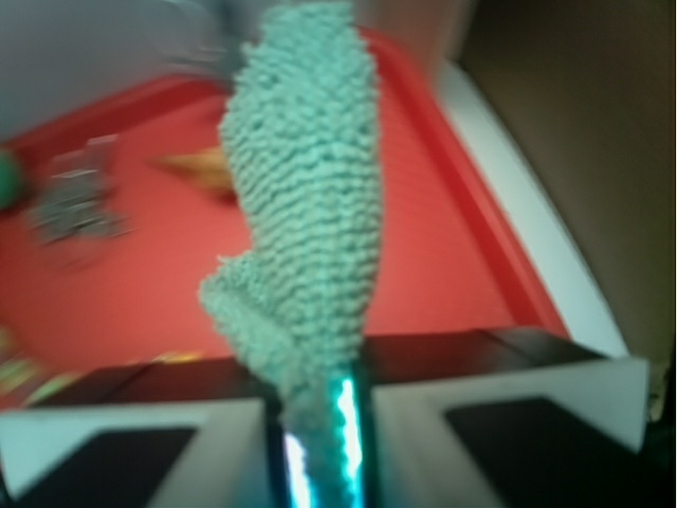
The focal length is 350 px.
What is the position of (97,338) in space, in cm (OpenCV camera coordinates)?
(-14.4, 5.1, 21.7)

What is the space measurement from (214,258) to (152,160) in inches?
3.58

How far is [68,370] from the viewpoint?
0.212 metres

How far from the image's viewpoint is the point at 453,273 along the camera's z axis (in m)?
0.225

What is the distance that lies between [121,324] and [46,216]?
0.333 feet

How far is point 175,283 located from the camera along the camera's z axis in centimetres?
22.7

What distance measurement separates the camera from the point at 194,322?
0.220 m

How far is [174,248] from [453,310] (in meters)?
0.187

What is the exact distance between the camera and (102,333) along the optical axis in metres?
0.218

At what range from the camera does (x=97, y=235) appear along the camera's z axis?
0.235 metres

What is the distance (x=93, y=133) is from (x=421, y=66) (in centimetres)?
24.8

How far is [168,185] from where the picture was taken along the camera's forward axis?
0.245m

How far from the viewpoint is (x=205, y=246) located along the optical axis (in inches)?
9.20

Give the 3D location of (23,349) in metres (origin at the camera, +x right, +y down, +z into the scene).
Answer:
(-0.199, 0.061, 0.216)

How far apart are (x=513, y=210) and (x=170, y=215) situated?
24.1cm

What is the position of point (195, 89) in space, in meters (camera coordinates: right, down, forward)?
(-0.094, -0.126, 0.252)

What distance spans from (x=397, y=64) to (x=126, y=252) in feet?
0.763

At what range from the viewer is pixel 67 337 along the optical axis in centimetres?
21.8
